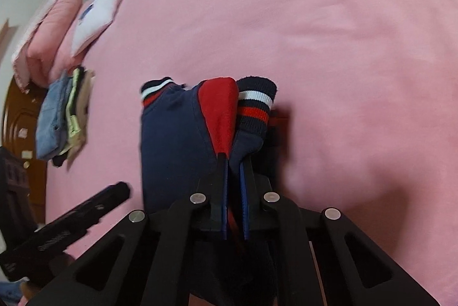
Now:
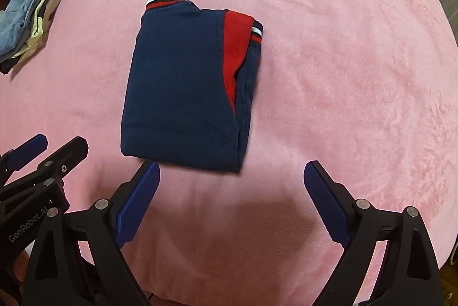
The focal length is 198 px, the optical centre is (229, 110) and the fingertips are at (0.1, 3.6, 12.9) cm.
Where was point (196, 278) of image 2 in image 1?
out of view
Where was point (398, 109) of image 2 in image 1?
out of view
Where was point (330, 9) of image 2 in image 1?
[382, 21]
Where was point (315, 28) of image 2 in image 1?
[373, 66]
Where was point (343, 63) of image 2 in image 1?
[427, 113]
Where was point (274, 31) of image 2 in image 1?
[316, 94]
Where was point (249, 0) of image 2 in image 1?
[267, 51]
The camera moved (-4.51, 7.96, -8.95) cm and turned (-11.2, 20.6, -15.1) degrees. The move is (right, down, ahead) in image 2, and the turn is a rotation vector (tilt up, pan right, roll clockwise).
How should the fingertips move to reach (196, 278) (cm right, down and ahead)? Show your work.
Same point in image 1: out of view, so can't triangulate
Depth by eye: about 18.9 cm
Right of the camera: about -4.4 cm
Down from the camera: about 22.3 cm
Offset = (right, down, depth) - fingertips = (-4.4, 22.3, 18.9) - (0.1, 3.6, 12.9) = (-4.5, 18.7, 6.0) cm
Is that point where the fingertips would close? no
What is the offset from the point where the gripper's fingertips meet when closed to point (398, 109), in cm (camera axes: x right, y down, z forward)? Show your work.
Same point in image 1: out of view, so can't triangulate
Depth by eye: about 20.8 cm
Right of the camera: about 24.5 cm
Down from the camera: about -0.2 cm
Offset = (right, down, depth) - fingertips = (24.5, -0.2, 20.8) - (0.1, 3.6, 12.9) = (24.4, -3.8, 7.9) cm
Is that point where the fingertips would close? no
